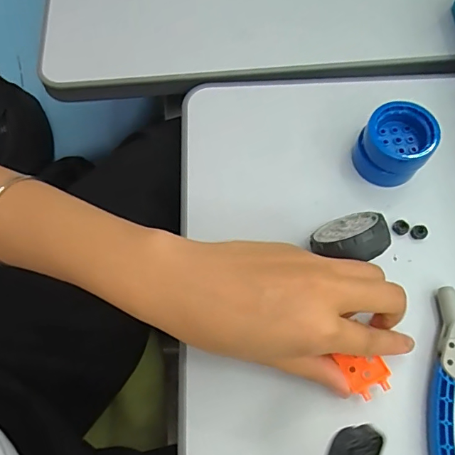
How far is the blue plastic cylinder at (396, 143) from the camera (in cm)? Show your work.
Edges: (421, 106), (370, 182)
True size ≈ 6.7 cm
Size in pixels = sqrt((421 - 370)^2 + (182 - 106)^2) = 92 px
Focal length ≈ 450 px
Distance = focal length * true size / size in pixels = 450 * 6.7 / 92 = 32.8 cm
